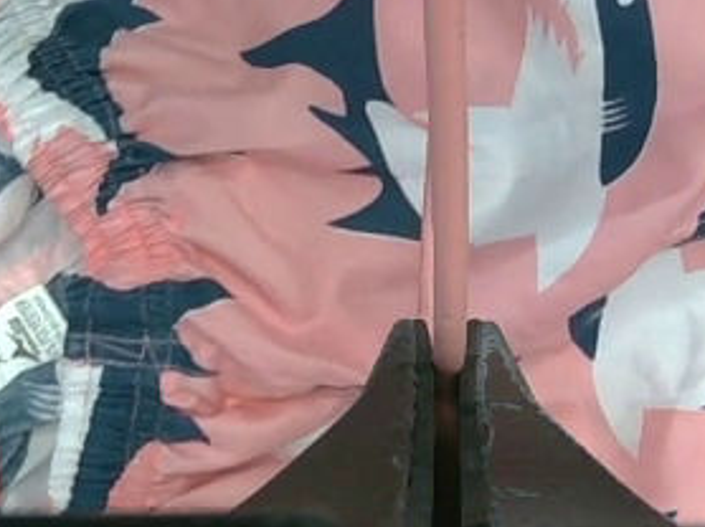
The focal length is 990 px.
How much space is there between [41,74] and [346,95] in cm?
7.8

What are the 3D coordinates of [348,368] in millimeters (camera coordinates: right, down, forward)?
(0, 27, 262)

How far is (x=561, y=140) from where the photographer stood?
0.903 feet

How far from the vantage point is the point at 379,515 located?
80 millimetres

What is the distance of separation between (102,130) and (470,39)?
106 millimetres

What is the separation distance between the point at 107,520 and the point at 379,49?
25.3cm

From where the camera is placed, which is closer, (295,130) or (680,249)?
(295,130)

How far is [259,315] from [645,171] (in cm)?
11.0

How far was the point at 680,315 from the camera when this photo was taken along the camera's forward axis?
0.31 meters

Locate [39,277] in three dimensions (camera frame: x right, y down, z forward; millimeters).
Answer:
(-89, 4, 297)

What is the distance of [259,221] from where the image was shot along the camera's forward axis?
265mm

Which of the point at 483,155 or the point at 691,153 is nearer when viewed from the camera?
the point at 691,153

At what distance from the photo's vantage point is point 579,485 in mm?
85

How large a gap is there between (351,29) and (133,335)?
4.03 inches

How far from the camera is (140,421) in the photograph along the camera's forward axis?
0.27 m

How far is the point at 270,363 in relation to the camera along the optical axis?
0.26m

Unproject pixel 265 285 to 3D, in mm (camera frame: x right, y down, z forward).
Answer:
(-22, 5, 266)

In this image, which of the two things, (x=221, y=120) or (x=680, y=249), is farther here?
(x=680, y=249)

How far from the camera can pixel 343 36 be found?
0.28m

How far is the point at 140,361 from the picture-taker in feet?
0.88

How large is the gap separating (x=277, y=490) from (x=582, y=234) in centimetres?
18.8
